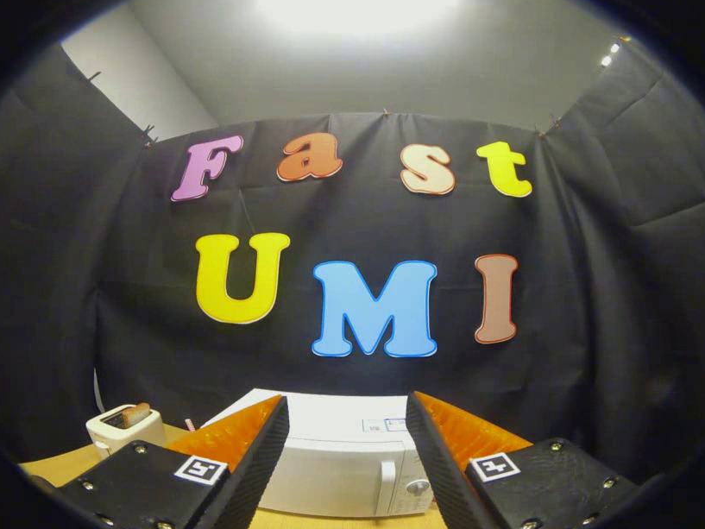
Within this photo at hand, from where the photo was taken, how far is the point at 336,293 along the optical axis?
2.402 feet

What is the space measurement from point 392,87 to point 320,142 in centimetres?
138.6

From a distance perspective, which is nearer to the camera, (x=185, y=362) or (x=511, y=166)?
(x=185, y=362)

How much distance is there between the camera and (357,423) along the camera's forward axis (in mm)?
416

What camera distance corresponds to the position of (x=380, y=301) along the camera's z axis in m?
0.723

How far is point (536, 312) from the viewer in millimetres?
714

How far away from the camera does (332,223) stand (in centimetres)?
79.8

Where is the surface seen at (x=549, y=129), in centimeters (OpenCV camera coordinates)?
(84.2, -69.0, 85.5)

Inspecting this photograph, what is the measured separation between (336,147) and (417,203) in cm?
36.2

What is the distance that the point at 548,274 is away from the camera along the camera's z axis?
0.734 m

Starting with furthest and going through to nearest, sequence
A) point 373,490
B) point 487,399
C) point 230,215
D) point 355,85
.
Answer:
point 355,85 > point 230,215 > point 487,399 > point 373,490

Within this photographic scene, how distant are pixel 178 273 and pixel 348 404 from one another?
0.656m

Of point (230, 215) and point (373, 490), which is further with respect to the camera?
point (230, 215)

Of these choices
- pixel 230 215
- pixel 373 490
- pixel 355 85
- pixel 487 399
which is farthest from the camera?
pixel 355 85

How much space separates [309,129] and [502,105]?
1723 millimetres

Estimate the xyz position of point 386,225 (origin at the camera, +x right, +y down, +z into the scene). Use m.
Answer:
(0.095, -0.126, 0.787)

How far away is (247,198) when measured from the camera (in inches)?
33.25

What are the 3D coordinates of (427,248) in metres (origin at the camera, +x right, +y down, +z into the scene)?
(0.208, -0.054, 0.763)

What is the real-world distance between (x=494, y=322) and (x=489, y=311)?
3.8 centimetres

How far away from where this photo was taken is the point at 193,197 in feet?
2.757

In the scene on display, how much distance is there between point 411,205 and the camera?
806mm

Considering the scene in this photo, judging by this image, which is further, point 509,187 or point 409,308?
point 509,187

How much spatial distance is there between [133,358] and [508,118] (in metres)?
2.818
